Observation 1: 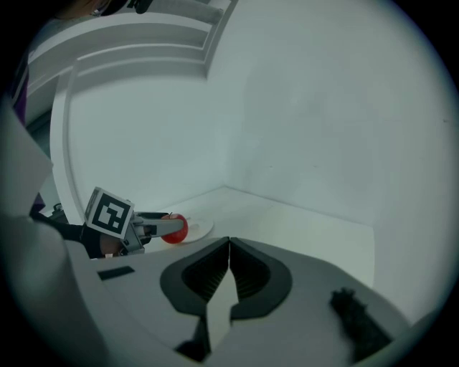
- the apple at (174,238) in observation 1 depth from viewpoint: 22.9 centimeters
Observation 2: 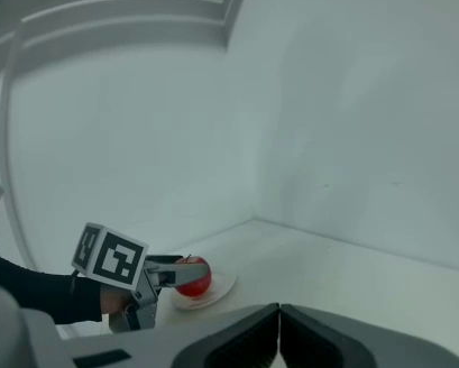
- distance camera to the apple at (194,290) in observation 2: 28.6 centimeters
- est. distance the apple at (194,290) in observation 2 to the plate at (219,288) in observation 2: 5.8 centimeters
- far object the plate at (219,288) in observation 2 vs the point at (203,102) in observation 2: the point at (203,102) in observation 2
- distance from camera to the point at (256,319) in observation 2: 7.0 centimeters
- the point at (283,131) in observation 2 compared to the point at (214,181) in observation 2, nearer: the point at (283,131) in observation 2
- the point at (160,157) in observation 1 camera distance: 54.6 centimeters
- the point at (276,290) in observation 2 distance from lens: 26.8 centimeters
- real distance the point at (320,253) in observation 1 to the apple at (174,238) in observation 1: 34.9 centimeters
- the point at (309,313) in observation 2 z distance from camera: 6.6 centimeters
